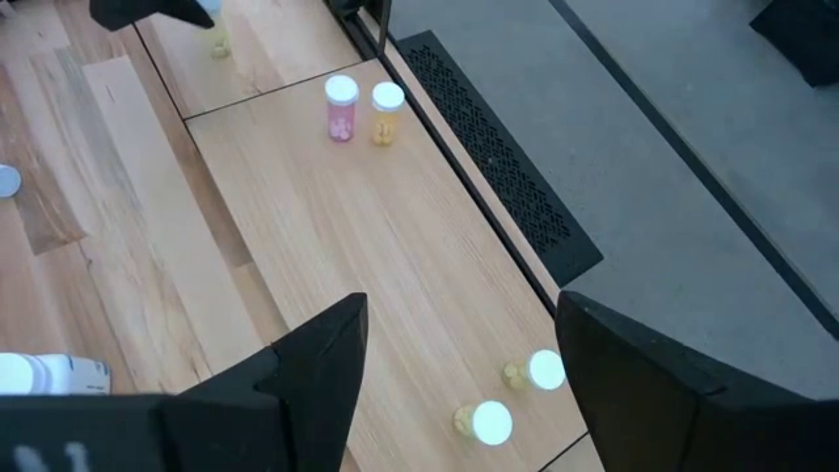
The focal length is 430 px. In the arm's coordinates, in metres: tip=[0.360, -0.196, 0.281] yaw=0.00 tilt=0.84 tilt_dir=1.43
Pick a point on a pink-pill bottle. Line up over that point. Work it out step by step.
Pink-pill bottle: pixel (342, 87)
Going straight down, the gripper lands at: (386, 404)
Gap right in the image ≈ -0.054 m
Gap up in the image ≈ 0.235 m
Image right, in the arm's axes = (cos(yaw), sin(yaw)) = (cos(0.00), sin(0.00)) = (1.000, 0.000)
Image up, in the arm's axes = (-sin(yaw), cos(yaw)) = (0.000, 1.000)
Move = gap right × image right + gap up × image up = -0.054 × (1.000, 0.000) + 0.235 × (0.000, 1.000) = (-0.054, 0.235) m
Target = tip + move = (0.360, -0.196) + (-0.054, 0.235) = (0.306, 0.039) m
Distance to move = √((-0.054)² + 0.235²) = 0.241 m
Lined up already (within 0.02 m)? 0.241 ≥ 0.02, so no
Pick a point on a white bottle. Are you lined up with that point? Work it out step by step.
White bottle: pixel (54, 374)
Going straight down, the gripper lands at: (386, 404)
Gap right in the image ≈ -0.219 m
Gap up in the image ≈ 0.009 m
Image right, in the arm's axes = (cos(yaw), sin(yaw)) = (cos(0.00), sin(0.00)) = (1.000, 0.000)
Image up, in the arm's axes = (-sin(yaw), cos(yaw)) = (0.000, 1.000)
Move = gap right × image right + gap up × image up = -0.219 × (1.000, 0.000) + 0.009 × (0.000, 1.000) = (-0.219, 0.009) m
Target = tip + move = (0.360, -0.196) + (-0.219, 0.009) = (0.141, -0.187) m
Distance to move = √((-0.219)² + 0.009²) = 0.219 m
Lined up (within 0.02 m)? 0.219 ≥ 0.02, so no
